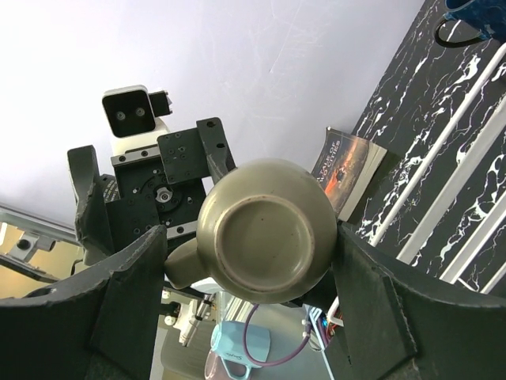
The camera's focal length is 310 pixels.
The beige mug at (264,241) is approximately 58 mm in width.
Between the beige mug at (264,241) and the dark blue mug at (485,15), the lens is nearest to the beige mug.
